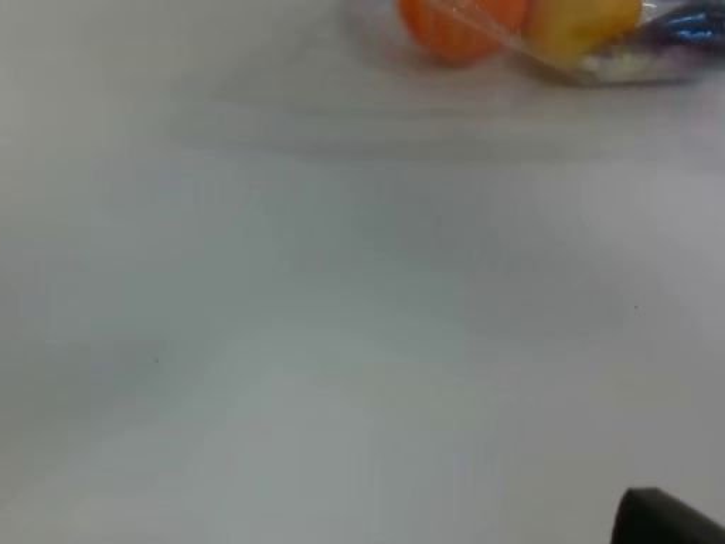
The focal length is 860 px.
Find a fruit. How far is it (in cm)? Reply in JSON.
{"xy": [562, 29], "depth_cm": 50.7}
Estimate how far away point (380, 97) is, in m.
0.554
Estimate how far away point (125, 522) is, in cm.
39.9
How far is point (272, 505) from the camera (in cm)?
40.6
